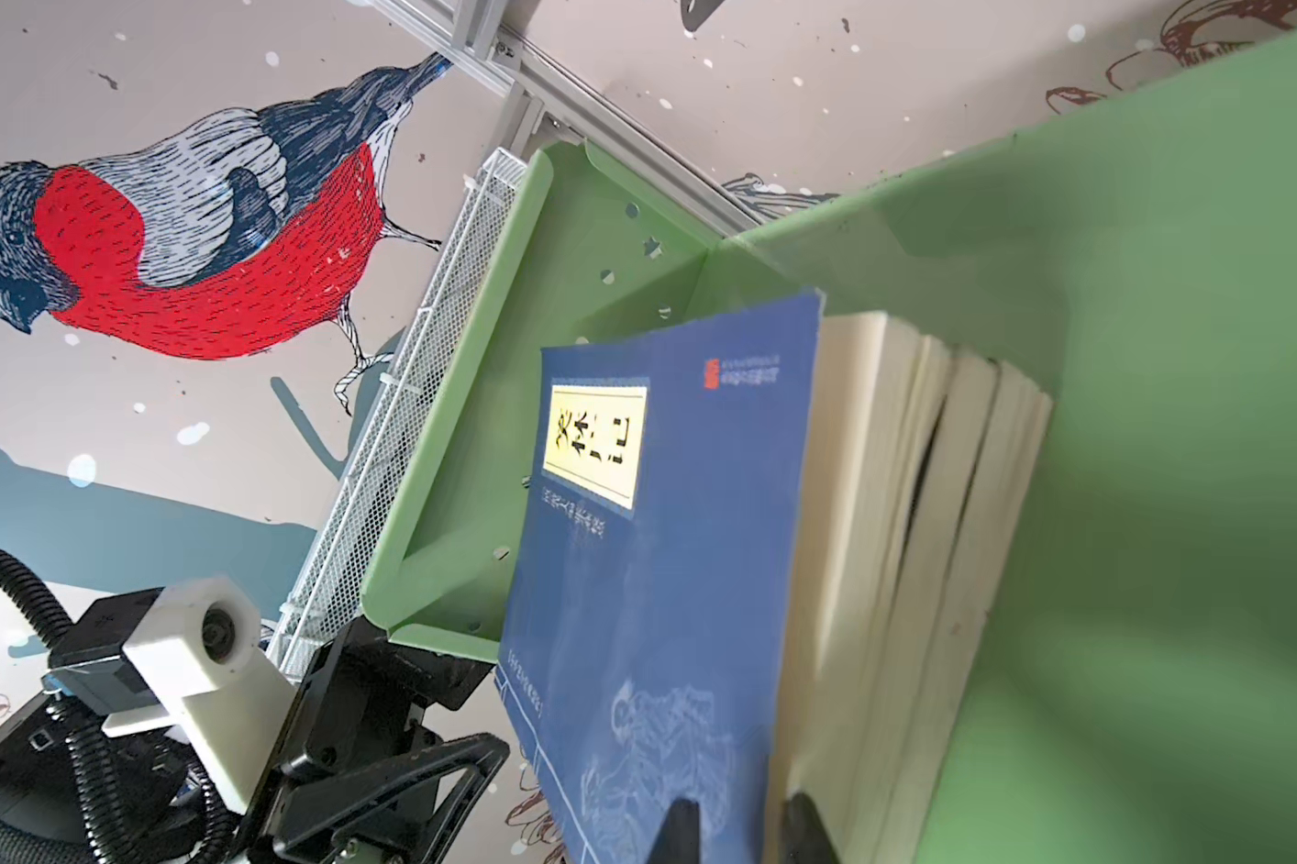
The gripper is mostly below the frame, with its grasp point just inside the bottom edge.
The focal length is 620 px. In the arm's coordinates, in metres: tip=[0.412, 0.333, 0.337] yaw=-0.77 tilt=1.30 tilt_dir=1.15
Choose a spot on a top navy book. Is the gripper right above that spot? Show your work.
Top navy book: at (661, 522)
Spot straight below the gripper: (748, 828)
Offset right in the picture: about -0.015 m
Offset up in the picture: about 0.057 m
Picture right, in the arm's axes = (cos(yaw), sin(yaw)) = (cos(-0.77), sin(-0.77)) = (0.718, -0.696)
Picture up, in the arm's axes = (-sin(yaw), cos(yaw)) = (0.696, 0.718)
Move = offset right * picture right + offset up * picture up = -0.015 * (0.718, -0.696) + 0.057 * (0.696, 0.718) = (0.029, 0.051) m
Goal = tip + move = (0.412, 0.333) + (0.029, 0.051) = (0.441, 0.384) m
Distance to move = sqrt(0.029^2 + 0.051^2) = 0.059 m
Lined up (within 0.02 m)? 0.059 >= 0.02, so no
